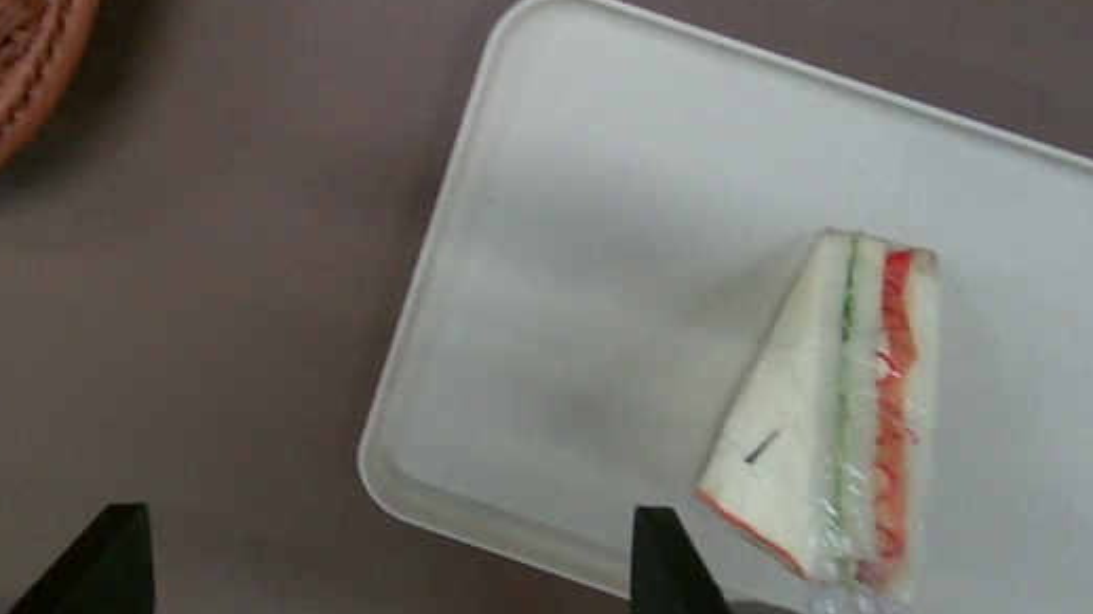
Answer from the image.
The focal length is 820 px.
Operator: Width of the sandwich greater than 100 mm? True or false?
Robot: False
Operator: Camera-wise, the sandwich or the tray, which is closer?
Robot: The sandwich
